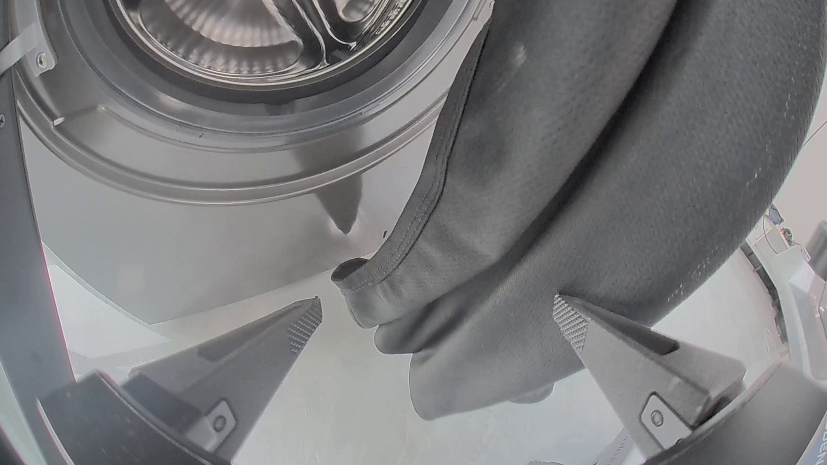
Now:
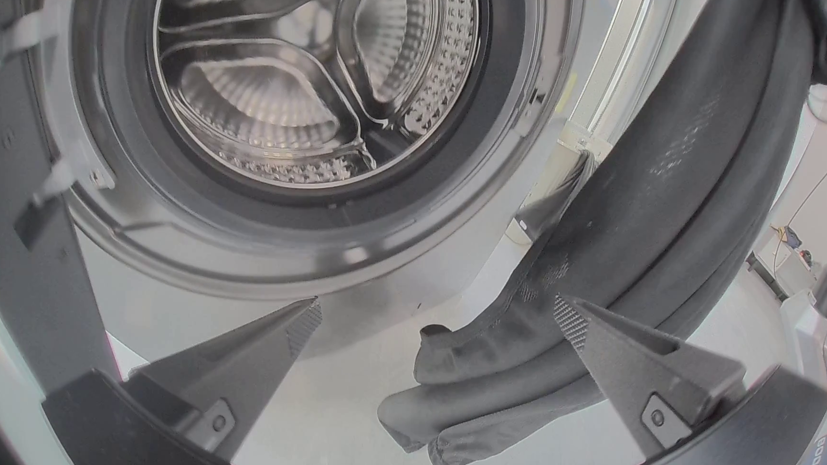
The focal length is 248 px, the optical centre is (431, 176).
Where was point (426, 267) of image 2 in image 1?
[386, 180]
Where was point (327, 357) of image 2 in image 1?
[291, 288]
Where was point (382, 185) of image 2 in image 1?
[335, 82]
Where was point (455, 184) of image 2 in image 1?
[409, 75]
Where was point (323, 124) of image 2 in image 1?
[286, 44]
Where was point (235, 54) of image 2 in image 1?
out of view
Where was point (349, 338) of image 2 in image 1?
[311, 264]
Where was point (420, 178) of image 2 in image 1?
[374, 74]
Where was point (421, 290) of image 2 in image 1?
[384, 211]
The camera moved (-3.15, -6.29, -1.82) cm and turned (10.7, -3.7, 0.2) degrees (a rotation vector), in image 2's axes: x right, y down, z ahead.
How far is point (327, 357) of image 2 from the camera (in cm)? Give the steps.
In image 1: (291, 288)
Lens distortion: too large to triangulate
Depth by eye ≈ 36.0 cm
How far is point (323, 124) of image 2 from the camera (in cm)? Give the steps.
In image 1: (286, 44)
Lens distortion: too large to triangulate
Depth by eye ≈ 45.7 cm
